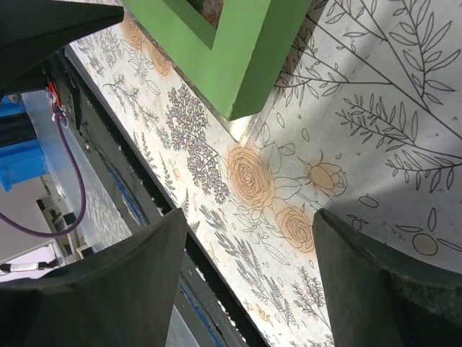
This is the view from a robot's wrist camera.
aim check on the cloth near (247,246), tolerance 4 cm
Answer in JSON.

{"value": false}

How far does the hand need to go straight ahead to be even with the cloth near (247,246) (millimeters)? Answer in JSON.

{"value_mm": 18}

